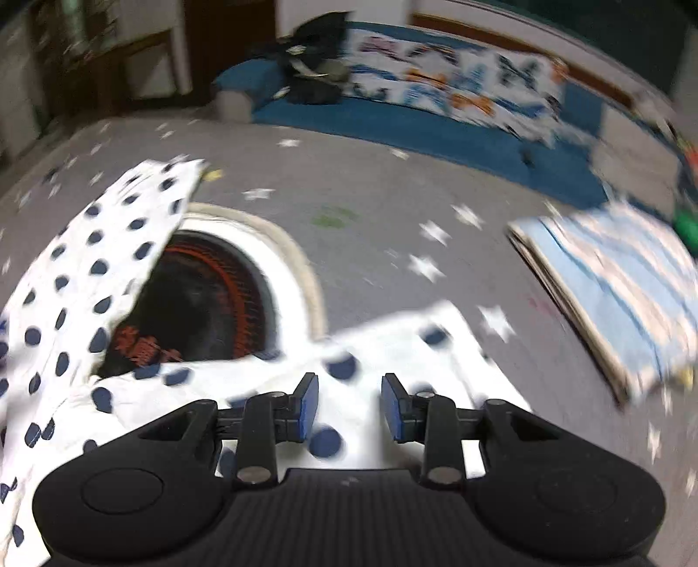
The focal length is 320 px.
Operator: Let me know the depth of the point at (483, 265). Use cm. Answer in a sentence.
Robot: I'd estimate 26.2 cm.
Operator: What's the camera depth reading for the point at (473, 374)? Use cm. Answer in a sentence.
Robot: It's about 17.0 cm away.
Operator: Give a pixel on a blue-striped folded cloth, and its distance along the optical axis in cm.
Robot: (624, 283), 20.7 cm
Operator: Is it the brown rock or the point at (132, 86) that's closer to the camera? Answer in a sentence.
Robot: I don't see a brown rock.
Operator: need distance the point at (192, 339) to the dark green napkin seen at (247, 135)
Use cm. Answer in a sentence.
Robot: I don't see any dark green napkin in this image.
